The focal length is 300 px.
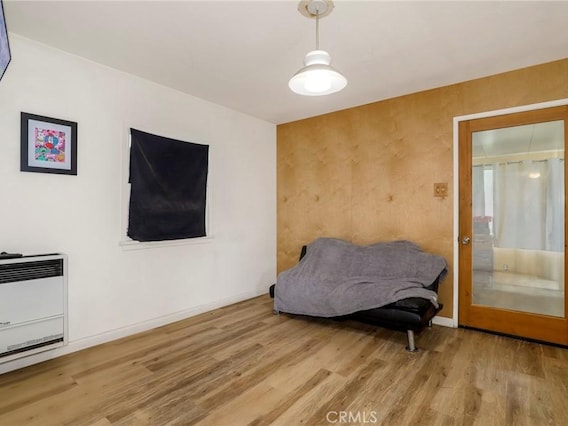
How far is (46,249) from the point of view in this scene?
2.53 metres

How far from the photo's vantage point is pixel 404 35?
2309mm

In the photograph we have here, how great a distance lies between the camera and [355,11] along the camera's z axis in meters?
2.03

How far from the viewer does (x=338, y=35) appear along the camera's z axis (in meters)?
2.31

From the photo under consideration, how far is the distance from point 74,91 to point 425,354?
12.6ft

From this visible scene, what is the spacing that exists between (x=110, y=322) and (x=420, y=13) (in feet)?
11.9

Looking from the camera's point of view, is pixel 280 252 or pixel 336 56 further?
pixel 280 252

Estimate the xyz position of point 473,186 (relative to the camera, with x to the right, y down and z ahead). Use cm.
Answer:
(199, -28, 313)

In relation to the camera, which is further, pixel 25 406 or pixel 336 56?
pixel 336 56

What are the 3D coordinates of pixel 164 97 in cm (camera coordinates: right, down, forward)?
(-131, -127, 332)

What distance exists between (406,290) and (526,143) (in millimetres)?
1840

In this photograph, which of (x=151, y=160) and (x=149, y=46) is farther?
(x=151, y=160)

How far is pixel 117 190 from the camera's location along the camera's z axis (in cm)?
297

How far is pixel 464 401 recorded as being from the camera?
6.31ft

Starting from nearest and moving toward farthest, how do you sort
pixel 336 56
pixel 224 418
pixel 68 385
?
1. pixel 224 418
2. pixel 68 385
3. pixel 336 56

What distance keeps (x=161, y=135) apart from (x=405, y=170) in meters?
2.79

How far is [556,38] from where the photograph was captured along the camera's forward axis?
7.68 ft

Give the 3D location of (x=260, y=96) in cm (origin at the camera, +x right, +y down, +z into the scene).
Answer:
(-28, -139, 359)

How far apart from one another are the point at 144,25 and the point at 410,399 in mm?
3201

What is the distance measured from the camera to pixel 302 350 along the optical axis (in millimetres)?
2682

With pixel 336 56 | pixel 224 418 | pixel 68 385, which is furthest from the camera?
pixel 336 56

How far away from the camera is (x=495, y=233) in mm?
3035

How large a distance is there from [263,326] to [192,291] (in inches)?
38.4
